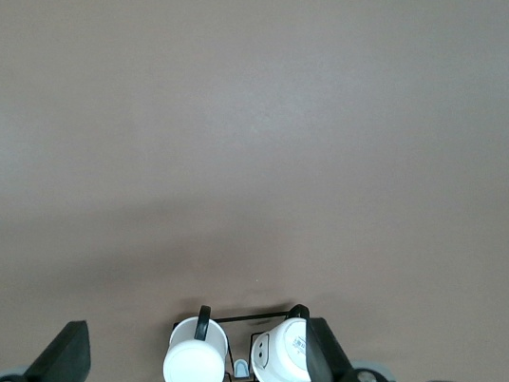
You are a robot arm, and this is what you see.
Relative to my gripper, is the cup at (194, 365) on the left or the right?
Left

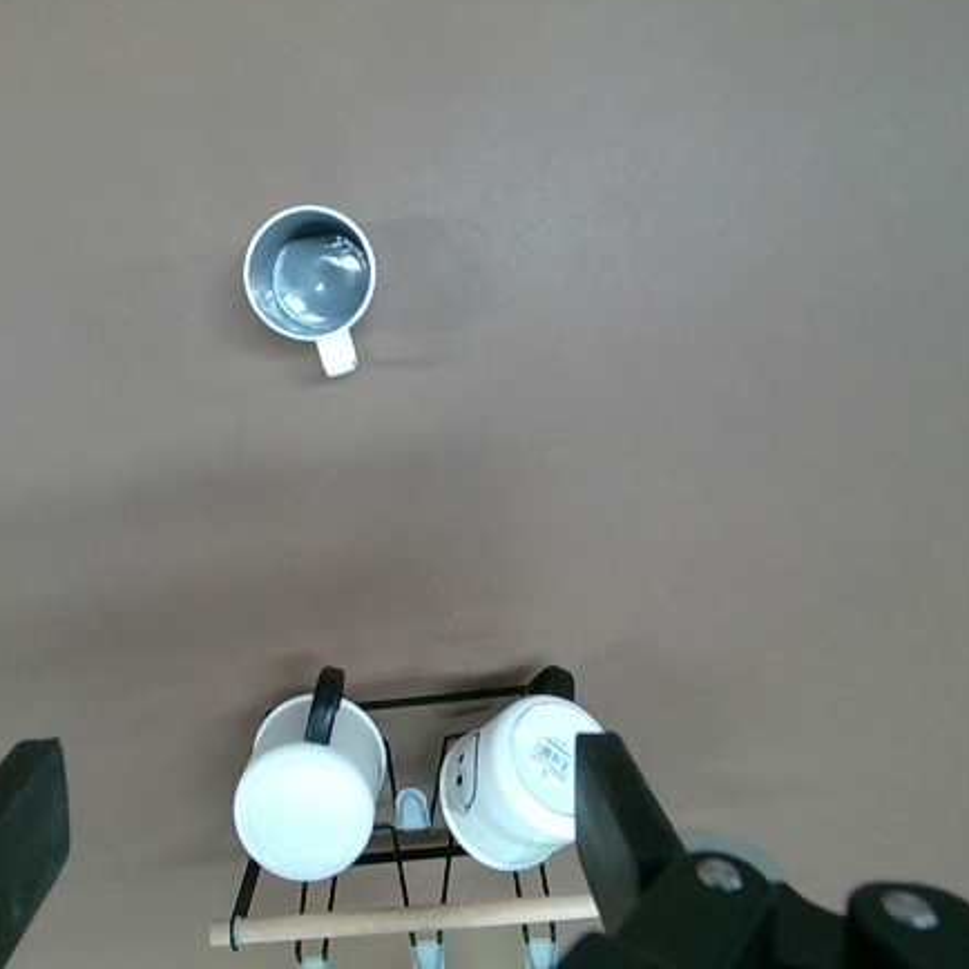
Relative to my gripper, is the mug rack at (414, 818) on the left or the right?
Right

